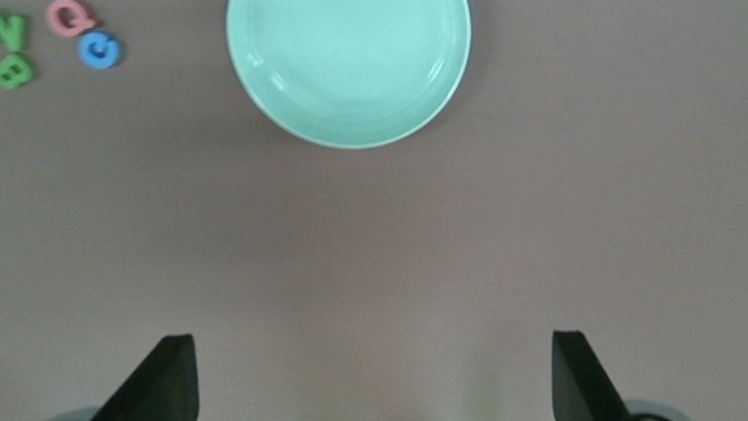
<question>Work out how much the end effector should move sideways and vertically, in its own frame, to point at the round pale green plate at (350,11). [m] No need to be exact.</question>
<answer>left by 0.04 m and up by 0.11 m</answer>
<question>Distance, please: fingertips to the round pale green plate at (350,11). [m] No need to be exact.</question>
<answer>0.38 m</answer>
